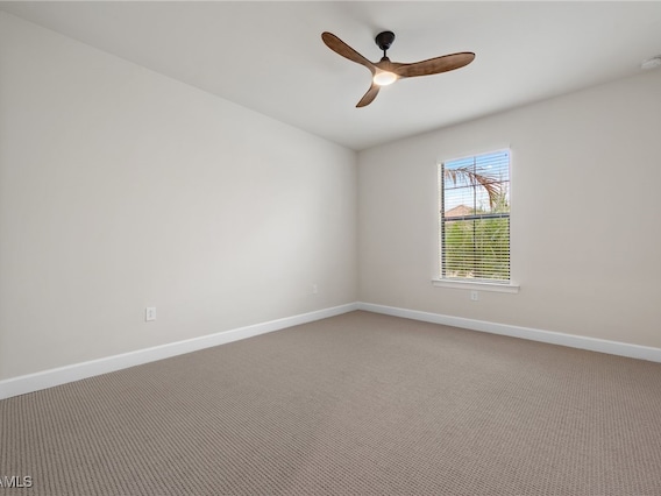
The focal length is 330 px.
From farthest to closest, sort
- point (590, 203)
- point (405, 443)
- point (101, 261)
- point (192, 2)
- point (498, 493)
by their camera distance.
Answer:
point (590, 203), point (101, 261), point (192, 2), point (405, 443), point (498, 493)

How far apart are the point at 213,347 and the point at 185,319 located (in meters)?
0.43

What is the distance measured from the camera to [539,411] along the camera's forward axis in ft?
7.04

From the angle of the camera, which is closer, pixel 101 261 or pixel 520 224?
pixel 101 261

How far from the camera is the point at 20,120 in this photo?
2.35 metres

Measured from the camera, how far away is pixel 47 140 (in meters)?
2.46

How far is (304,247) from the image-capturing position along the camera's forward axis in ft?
15.2

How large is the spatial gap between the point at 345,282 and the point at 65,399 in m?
3.75

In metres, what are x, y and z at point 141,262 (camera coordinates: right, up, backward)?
(-1.73, -0.13, -2.98)

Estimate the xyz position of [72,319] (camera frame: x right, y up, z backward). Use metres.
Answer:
(-2.06, -0.57, -2.58)

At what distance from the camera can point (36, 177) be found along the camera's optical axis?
242 cm

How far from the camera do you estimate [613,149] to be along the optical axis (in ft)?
10.8

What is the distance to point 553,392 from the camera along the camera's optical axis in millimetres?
2413

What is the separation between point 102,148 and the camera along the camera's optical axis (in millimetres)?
2742

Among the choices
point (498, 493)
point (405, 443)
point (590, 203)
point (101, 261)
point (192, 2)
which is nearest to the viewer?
point (498, 493)

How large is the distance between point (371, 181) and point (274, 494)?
457cm

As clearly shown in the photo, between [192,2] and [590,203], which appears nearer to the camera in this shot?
[192,2]

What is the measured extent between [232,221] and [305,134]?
1789 mm

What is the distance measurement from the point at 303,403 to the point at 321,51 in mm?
2762

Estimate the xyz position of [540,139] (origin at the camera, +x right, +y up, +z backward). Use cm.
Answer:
(234, 121, -371)

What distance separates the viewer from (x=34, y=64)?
2.41 metres

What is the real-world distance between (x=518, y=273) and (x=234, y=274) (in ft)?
10.8

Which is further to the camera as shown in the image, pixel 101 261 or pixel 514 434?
pixel 101 261
